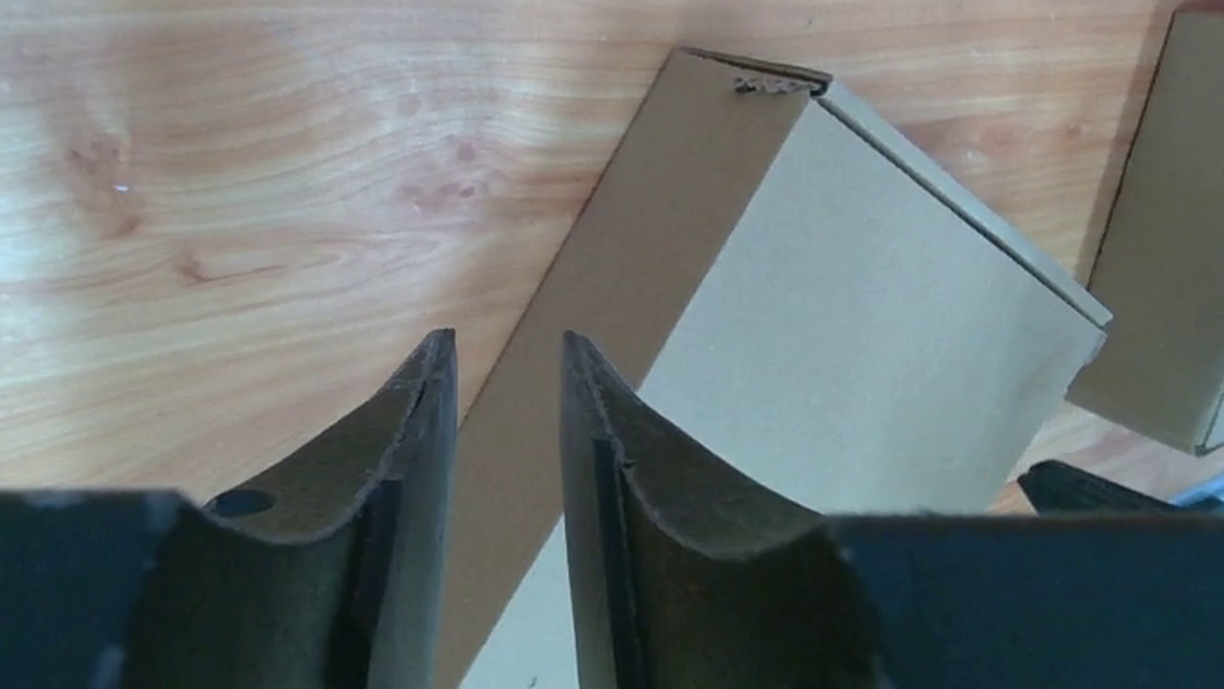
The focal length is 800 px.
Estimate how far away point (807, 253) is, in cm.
20.7
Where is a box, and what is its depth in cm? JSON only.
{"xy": [1182, 383], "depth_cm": 34.9}
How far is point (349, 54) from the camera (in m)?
0.199
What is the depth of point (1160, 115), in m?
0.343
